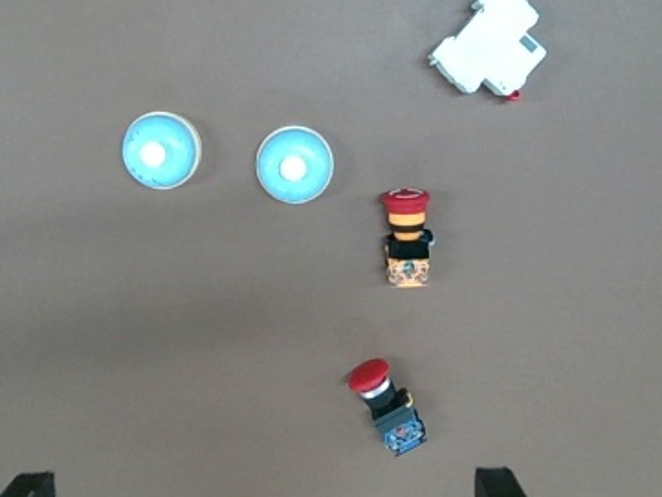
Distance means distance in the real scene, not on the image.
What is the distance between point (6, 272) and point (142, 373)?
14.8 centimetres

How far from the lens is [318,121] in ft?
1.919

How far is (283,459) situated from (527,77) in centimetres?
39.4

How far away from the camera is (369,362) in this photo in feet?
2.053

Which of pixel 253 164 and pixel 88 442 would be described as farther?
pixel 88 442

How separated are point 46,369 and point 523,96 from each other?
0.477m

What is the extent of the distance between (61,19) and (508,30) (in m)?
0.358

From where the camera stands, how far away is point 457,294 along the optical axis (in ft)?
2.019

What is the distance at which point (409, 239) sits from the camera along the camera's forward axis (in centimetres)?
57.9

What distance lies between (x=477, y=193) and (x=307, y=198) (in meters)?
0.144

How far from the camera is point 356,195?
0.598m

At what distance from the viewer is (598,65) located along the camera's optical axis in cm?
57.2

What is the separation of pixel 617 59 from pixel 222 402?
443mm

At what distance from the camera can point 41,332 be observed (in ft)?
2.053

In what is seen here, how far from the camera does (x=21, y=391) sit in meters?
0.638

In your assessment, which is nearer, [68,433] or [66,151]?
[66,151]

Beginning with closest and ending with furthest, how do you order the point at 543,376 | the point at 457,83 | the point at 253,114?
the point at 457,83 < the point at 253,114 < the point at 543,376

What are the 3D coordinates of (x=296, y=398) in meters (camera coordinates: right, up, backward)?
(-0.031, -0.134, -0.637)

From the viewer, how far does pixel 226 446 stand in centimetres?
64.8

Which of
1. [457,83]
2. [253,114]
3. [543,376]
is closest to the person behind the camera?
[457,83]

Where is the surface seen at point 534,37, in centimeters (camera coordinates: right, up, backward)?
(16.4, 17.0, -56.8)

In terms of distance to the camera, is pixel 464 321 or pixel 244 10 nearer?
pixel 244 10

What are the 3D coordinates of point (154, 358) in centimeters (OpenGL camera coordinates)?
(-15.6, -9.7, -63.0)
